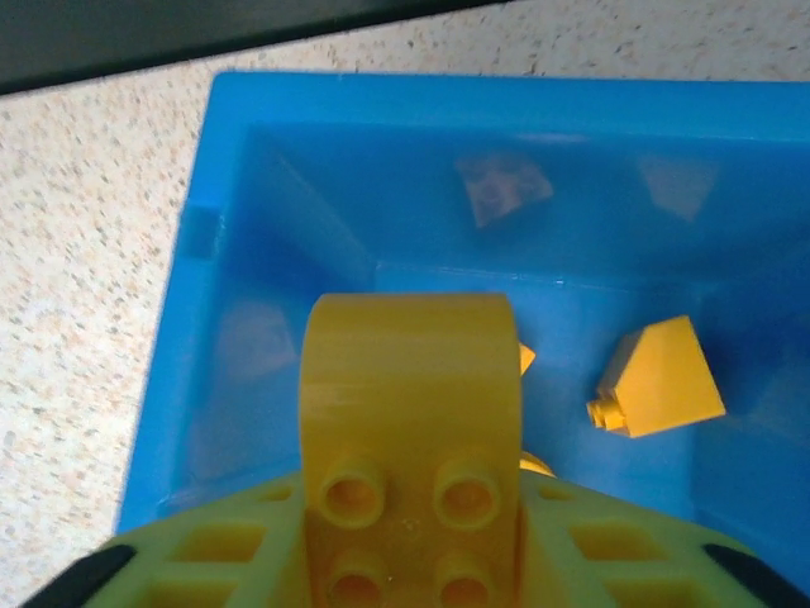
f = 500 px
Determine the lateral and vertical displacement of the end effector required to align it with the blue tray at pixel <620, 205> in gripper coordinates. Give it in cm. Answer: Right 4.9 cm and up 4.2 cm
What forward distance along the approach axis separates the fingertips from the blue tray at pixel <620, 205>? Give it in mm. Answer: 48 mm
